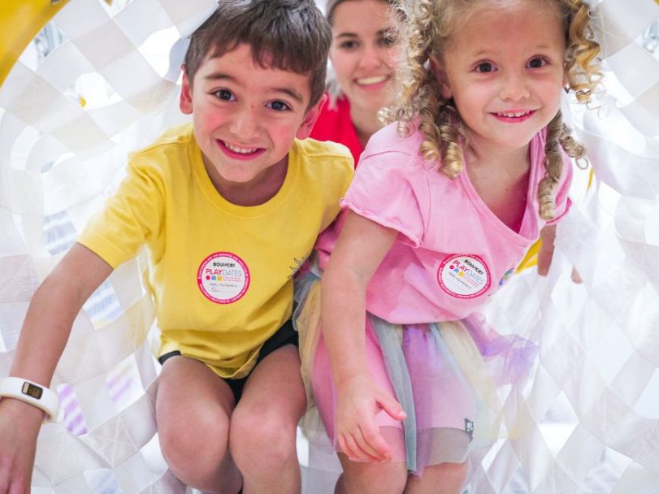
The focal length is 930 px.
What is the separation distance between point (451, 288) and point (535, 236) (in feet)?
0.46

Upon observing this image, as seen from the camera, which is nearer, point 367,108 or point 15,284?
point 15,284

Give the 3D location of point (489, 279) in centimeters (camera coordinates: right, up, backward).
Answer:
(21, -4, -122)

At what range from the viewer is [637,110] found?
1.16 m

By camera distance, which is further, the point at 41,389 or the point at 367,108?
the point at 367,108

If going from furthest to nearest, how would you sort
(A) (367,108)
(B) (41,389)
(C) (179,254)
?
1. (A) (367,108)
2. (C) (179,254)
3. (B) (41,389)

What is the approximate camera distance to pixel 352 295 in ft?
3.65

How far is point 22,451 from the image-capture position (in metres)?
1.03

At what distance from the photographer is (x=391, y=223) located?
3.74 feet

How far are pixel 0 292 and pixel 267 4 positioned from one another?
50 cm

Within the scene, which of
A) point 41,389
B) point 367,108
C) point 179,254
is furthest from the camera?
point 367,108

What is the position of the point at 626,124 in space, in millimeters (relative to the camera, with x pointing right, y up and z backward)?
(420, 173, -1302)

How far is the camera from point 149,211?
1.21 metres

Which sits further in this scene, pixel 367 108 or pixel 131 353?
pixel 367 108

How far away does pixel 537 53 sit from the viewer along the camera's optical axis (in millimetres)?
1141

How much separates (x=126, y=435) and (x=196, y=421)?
0.15 meters

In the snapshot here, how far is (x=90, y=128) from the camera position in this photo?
126 cm

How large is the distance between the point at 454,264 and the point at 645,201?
11.5 inches

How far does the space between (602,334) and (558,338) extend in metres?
0.07

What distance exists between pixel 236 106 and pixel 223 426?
410 millimetres

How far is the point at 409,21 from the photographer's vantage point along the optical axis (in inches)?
49.9

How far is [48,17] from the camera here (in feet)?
3.48

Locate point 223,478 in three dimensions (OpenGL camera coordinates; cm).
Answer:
(-14, -32, -127)
